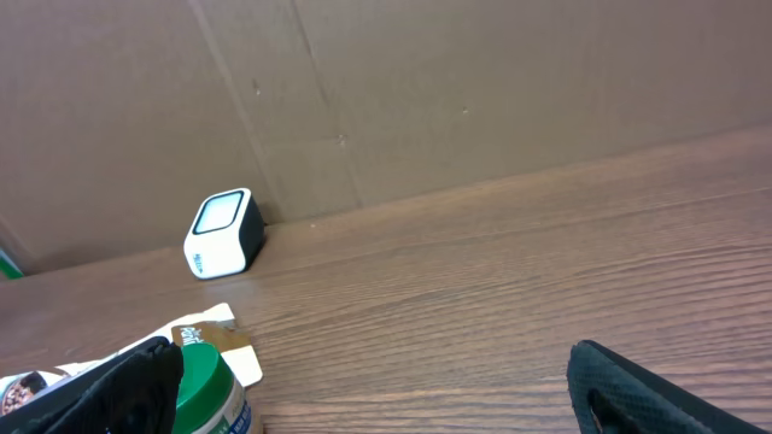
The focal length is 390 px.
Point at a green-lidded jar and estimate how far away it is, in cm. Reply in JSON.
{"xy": [212, 408], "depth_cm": 25.4}
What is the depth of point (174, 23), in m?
0.57
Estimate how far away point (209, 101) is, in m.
0.62
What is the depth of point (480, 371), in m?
0.30
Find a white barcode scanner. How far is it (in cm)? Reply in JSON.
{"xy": [223, 240], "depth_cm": 54.7}
